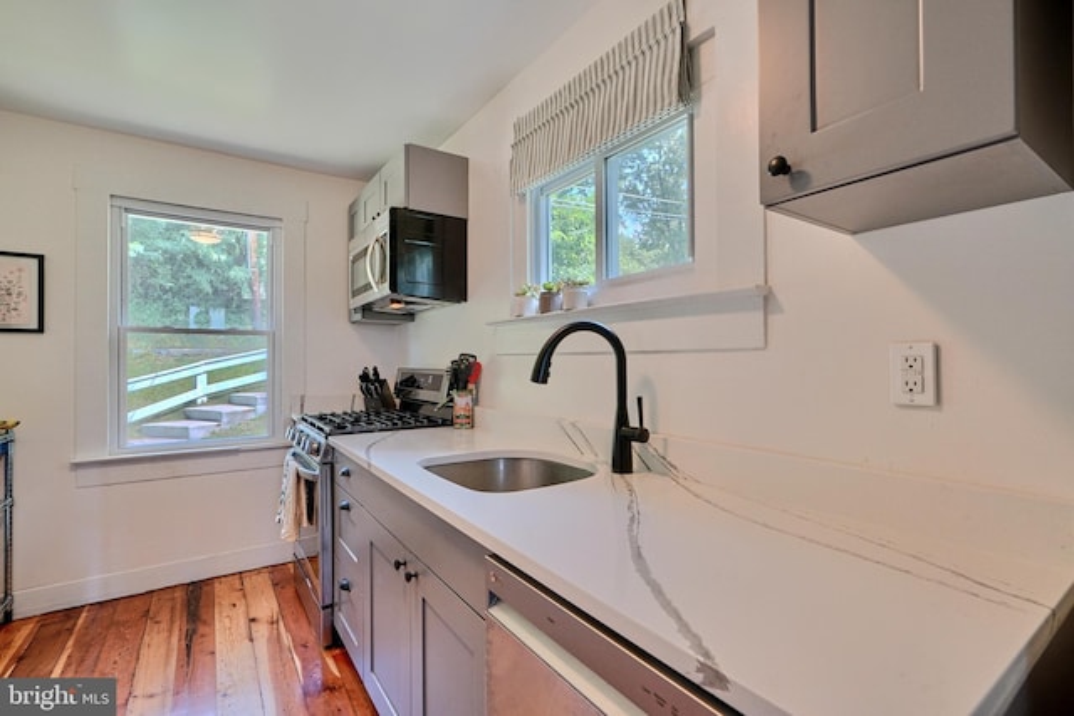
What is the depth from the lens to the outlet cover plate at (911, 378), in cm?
93.7
